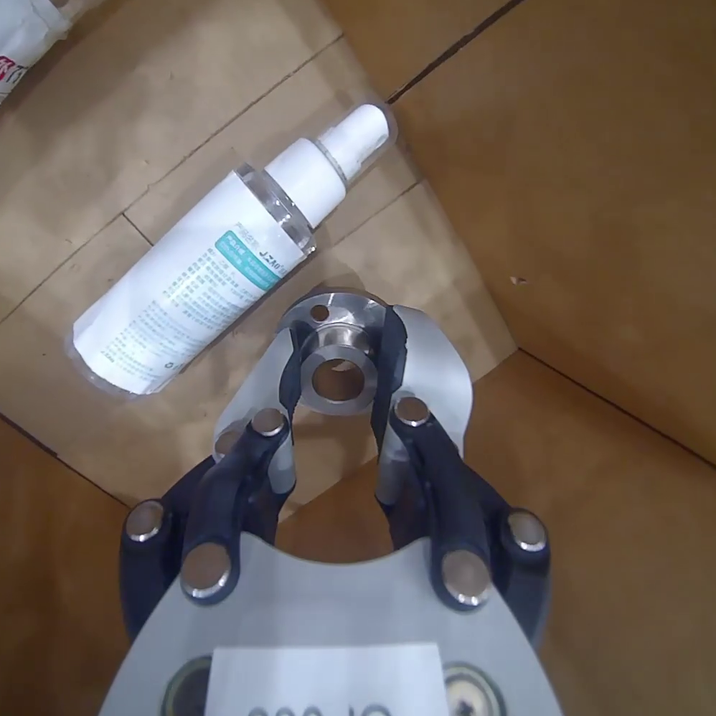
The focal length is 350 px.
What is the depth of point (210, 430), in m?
0.175
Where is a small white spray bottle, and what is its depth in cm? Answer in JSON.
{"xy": [246, 235], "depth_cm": 11.4}
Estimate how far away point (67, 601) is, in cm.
13.3
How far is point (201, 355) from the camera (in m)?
0.160
